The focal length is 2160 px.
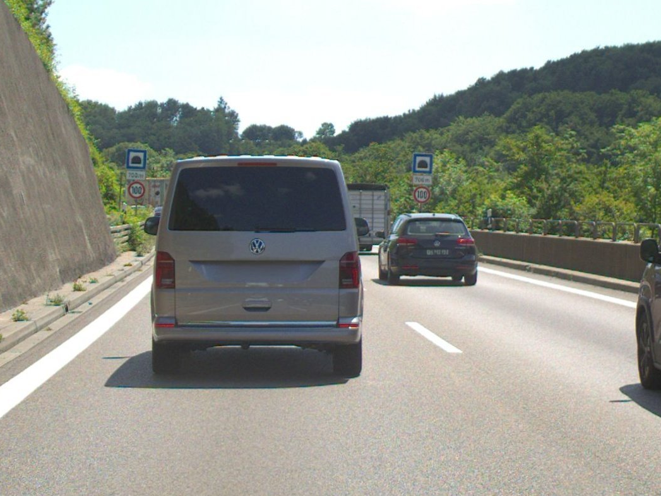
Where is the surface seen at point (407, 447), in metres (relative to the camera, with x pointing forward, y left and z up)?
(13.97, -0.50, -1.28)

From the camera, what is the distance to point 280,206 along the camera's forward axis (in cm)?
1799

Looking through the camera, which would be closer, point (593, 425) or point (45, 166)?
point (593, 425)

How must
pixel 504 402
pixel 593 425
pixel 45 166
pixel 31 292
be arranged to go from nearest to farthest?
1. pixel 593 425
2. pixel 504 402
3. pixel 31 292
4. pixel 45 166

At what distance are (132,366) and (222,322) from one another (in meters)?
2.72

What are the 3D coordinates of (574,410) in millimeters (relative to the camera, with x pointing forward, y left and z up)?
(16820, -1899, -1251)

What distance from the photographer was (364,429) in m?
15.0

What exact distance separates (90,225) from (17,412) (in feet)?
90.4

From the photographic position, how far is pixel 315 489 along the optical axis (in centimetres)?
1185

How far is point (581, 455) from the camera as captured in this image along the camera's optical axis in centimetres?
1371

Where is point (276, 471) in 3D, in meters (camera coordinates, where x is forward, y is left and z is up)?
(12.60, 0.31, -1.29)

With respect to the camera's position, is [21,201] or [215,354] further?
[21,201]

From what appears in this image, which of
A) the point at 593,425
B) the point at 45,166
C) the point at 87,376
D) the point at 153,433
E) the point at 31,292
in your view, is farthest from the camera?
the point at 45,166

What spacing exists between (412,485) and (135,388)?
20.5 feet

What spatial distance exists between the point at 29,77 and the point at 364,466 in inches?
1029

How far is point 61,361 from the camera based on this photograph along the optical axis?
21.0m

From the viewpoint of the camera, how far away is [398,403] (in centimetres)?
1709

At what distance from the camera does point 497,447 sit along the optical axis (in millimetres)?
14043

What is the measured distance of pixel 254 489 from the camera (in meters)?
11.8

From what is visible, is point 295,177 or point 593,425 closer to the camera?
point 593,425

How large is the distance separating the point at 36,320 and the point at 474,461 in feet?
45.4

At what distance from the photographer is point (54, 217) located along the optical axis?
36.0 metres

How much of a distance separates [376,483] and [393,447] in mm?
1894
